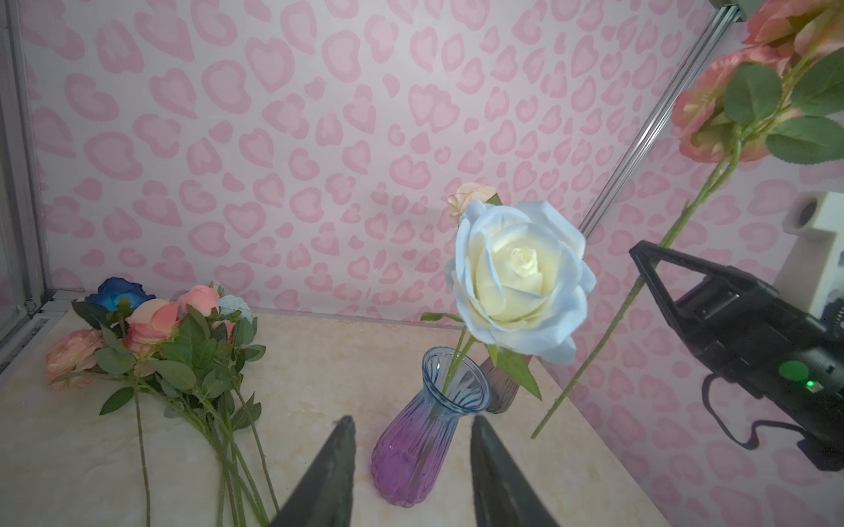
To widen the gap between the pink rose at (203, 297) and the purple-blue vase by nudging only the purple-blue vase, which side of the purple-blue vase do you touch, left or right, in the camera's view?
left

In standard image coordinates, is the x value of the pink rose at (203, 297) greater than half the image width?
no

Scanning this photo from top to bottom, which do you reach first, the purple-blue vase or the pink rose at (203, 297)?
the pink rose

In a camera coordinate system whose z axis points into the scene, would the purple-blue vase sit at a higher z than the white-blue rose at (520, 277)?
yes

If this photo were rotated 180 degrees, which would then sit nearer the bottom edge, the pink rose at (203, 297) or the purple-blue vase?
the pink rose

In a re-render with exponential distance fog, which would show weaker contrast, the purple-blue vase or the white-blue rose at (520, 277)?
the purple-blue vase

